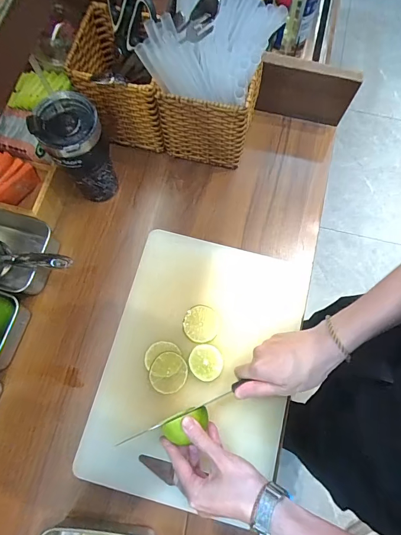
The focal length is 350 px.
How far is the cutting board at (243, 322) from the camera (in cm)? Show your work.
Edges: (237, 248), (160, 504)
Actual size ≈ 36.8 cm
Size in pixels = √((237 - 160)² + (504 - 248)²) = 267 px
Distance from the camera = focal length · actual size / size in pixels = 350 · 36.8 / 267 = 48.2 cm
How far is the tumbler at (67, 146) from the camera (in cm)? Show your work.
Edges: (39, 103), (117, 191)
Actual size ≈ 15.8 cm
Size in pixels = √((117 - 39)² + (191 - 103)²) = 118 px
Distance from the camera = focal length · actual size / size in pixels = 350 · 15.8 / 118 = 46.9 cm
